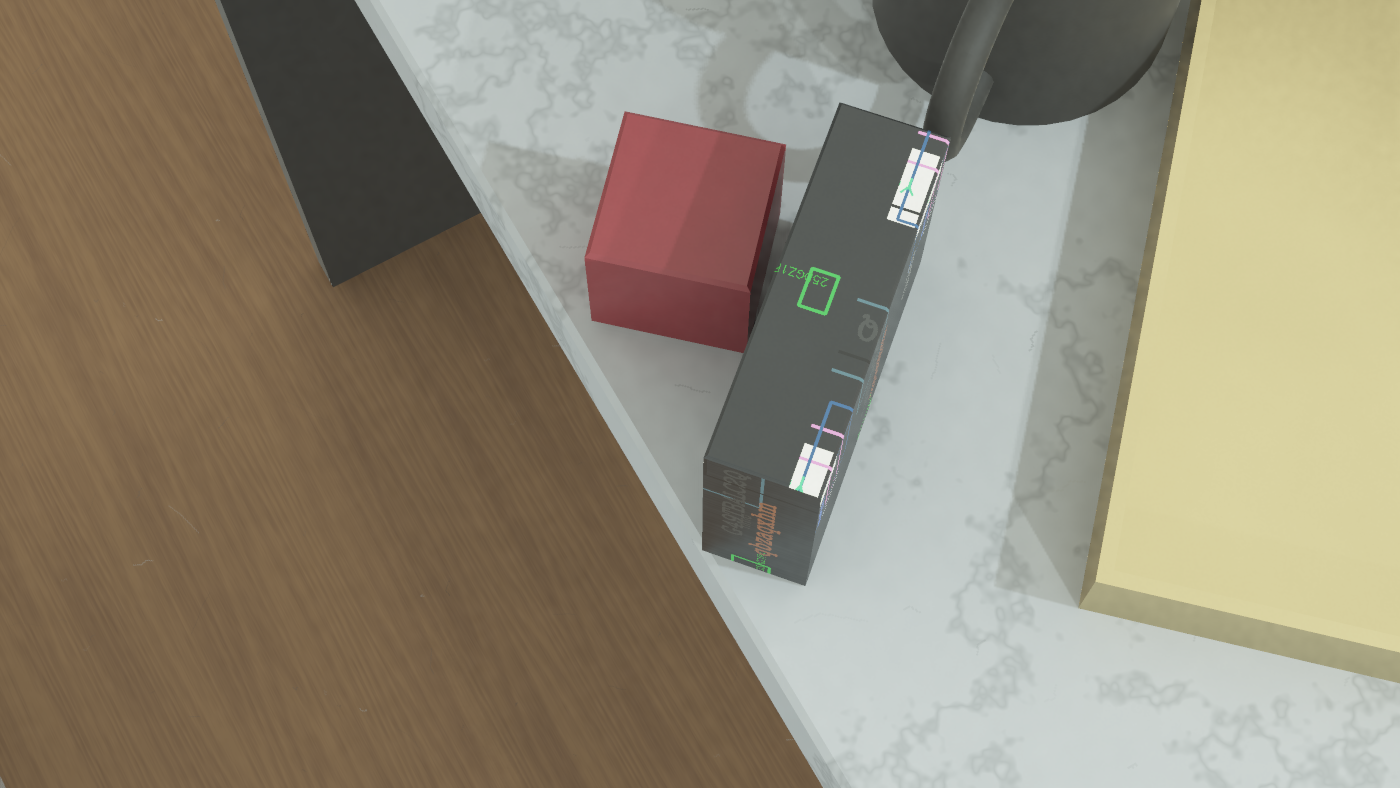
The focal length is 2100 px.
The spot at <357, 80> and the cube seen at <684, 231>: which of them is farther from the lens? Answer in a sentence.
The spot at <357, 80> lies farther out.
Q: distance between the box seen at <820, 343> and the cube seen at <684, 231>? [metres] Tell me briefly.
Best guess: 0.061 m.
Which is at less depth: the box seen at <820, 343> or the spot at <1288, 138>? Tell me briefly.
The box seen at <820, 343>, it seems.
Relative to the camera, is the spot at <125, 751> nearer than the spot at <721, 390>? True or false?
false
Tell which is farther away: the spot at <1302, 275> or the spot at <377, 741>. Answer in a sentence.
The more distant is the spot at <377, 741>.
